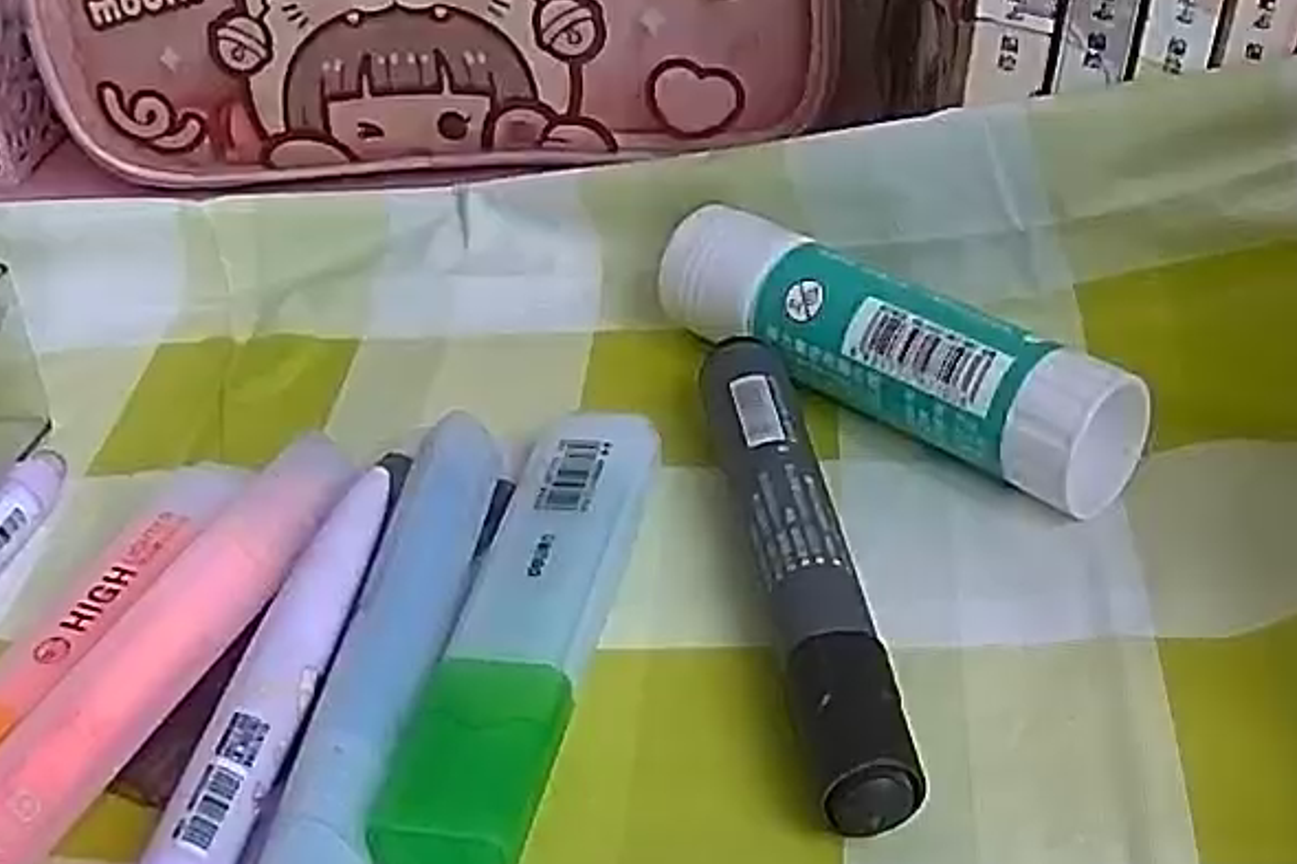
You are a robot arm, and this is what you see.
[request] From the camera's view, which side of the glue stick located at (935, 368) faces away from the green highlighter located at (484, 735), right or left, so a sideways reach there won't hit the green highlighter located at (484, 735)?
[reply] right
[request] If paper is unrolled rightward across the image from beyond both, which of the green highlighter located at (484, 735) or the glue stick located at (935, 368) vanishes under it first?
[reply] the green highlighter
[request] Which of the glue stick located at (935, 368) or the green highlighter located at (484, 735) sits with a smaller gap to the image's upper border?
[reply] the glue stick
